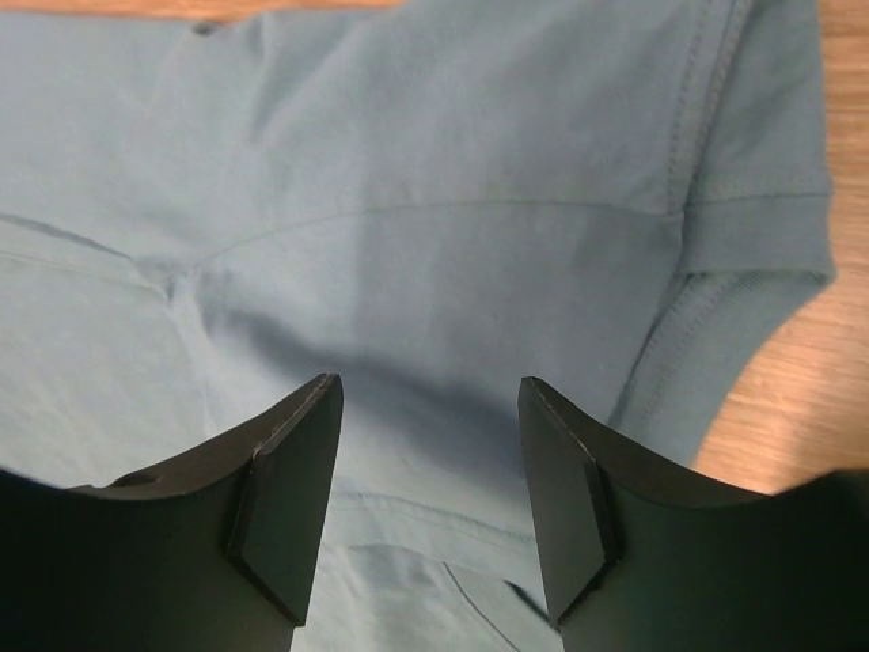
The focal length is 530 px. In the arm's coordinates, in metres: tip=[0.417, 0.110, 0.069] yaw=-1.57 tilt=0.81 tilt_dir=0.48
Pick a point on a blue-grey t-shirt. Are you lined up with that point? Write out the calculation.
Blue-grey t-shirt: pixel (436, 203)
Where the gripper would land if it went straight down: (488, 354)
Offset right in the image ≈ -0.021 m
Offset up in the image ≈ 0.054 m
Image right, in the arm's axes = (cos(yaw), sin(yaw)) = (cos(-1.57), sin(-1.57)) = (0.001, -1.000)
Image up, in the arm's axes = (-sin(yaw), cos(yaw)) = (1.000, 0.001)
Move = offset right × image right + offset up × image up = -0.021 × (0.001, -1.000) + 0.054 × (1.000, 0.001) = (0.054, 0.021) m
Goal = tip + move = (0.417, 0.110) + (0.054, 0.021) = (0.471, 0.131) m
Length of the move = √(0.054² + 0.021²) = 0.058 m
Lined up (within 0.02 m)? 0.058 ≥ 0.02, so no
